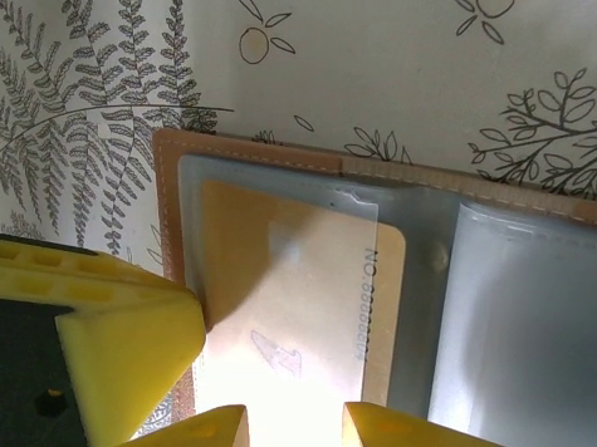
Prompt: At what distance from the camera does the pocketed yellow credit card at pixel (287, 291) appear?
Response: The distance between the lens and the pocketed yellow credit card at pixel (287, 291) is 11.0 cm.

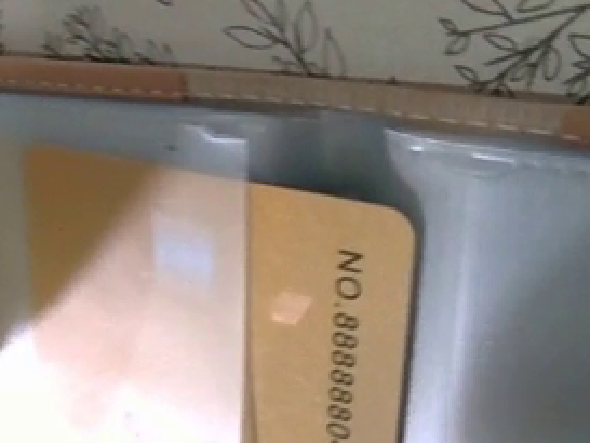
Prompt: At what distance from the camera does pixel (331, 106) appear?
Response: The distance between the lens and pixel (331, 106) is 9.7 cm.

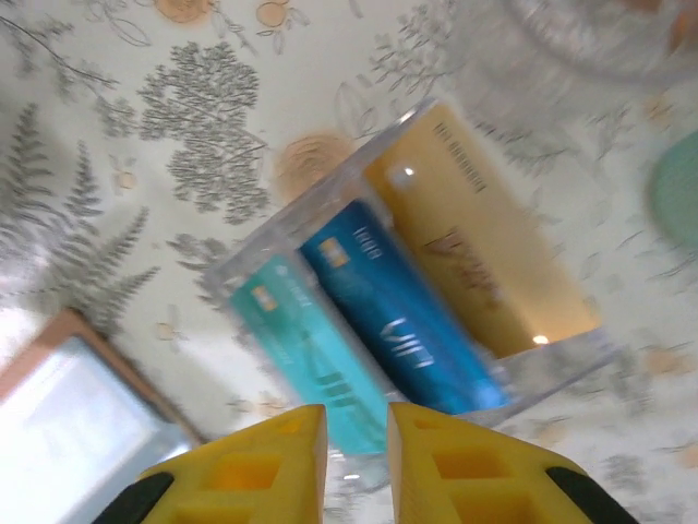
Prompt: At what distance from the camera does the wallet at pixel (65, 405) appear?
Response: The distance between the lens and the wallet at pixel (65, 405) is 19.4 cm.

